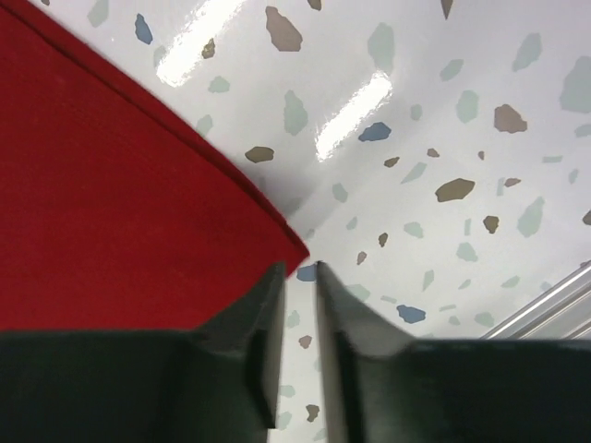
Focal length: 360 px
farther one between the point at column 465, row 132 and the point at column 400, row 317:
the point at column 400, row 317
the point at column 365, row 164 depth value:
19 centimetres
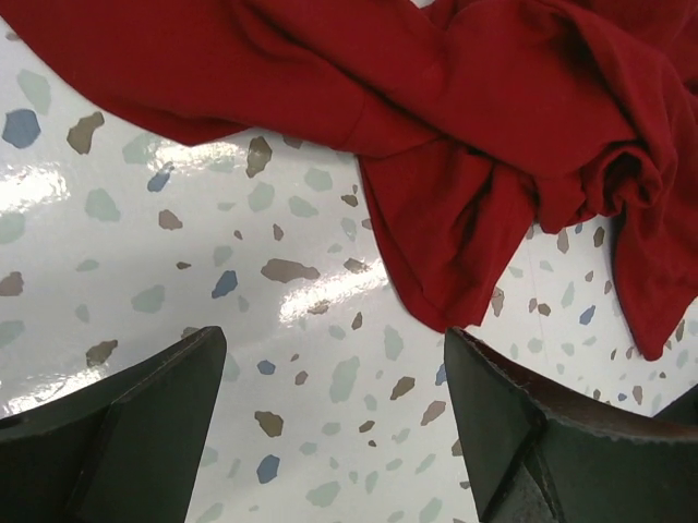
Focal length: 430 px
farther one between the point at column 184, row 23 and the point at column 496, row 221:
the point at column 496, row 221
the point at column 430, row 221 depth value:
23 centimetres
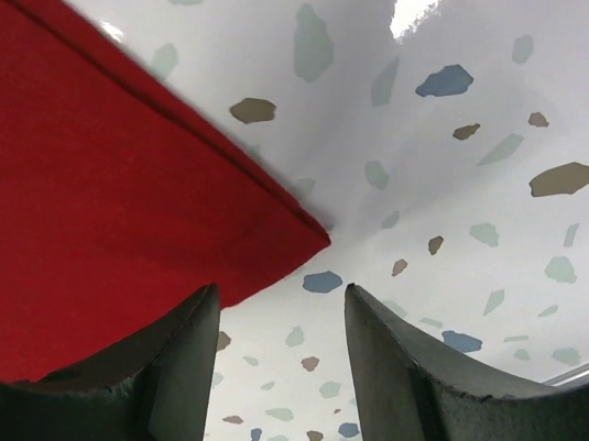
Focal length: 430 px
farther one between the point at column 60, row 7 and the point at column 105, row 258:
the point at column 105, row 258
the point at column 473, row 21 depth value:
12 centimetres
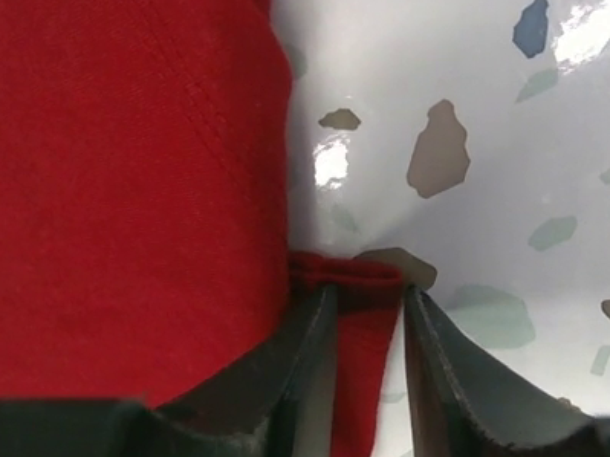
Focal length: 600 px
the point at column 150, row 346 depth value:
18 centimetres
